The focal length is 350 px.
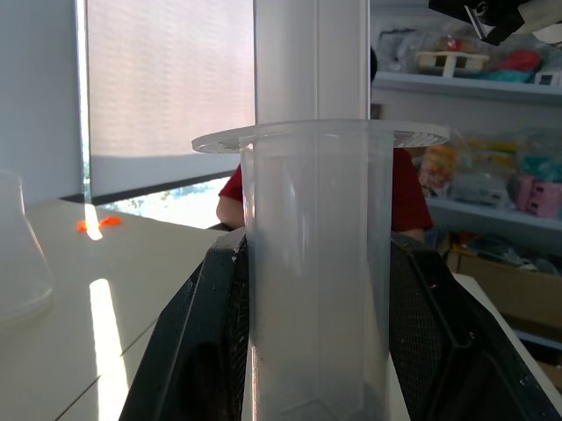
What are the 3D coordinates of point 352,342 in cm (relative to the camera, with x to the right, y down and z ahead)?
(1.7, 3.0, 8.0)

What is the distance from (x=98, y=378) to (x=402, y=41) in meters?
1.354

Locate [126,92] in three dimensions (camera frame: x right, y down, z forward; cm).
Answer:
(-47.1, -36.9, 104.2)

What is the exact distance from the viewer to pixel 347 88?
7.9 cm

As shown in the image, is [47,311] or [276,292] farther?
[47,311]

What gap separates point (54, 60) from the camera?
84.1cm

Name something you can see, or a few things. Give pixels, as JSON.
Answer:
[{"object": "clear barrel", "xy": [317, 264]}]

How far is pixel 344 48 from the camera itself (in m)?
0.077

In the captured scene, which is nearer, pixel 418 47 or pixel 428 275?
pixel 428 275

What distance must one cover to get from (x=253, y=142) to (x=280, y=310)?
0.132 feet

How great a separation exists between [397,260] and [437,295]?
1.6 centimetres

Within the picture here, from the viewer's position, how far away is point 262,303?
85mm

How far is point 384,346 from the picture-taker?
0.274ft

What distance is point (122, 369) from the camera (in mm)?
290

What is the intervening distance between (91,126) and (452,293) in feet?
3.605

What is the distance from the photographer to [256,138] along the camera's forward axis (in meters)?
0.079

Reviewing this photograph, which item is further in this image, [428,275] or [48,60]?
[48,60]

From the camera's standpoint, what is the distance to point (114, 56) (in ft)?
3.203
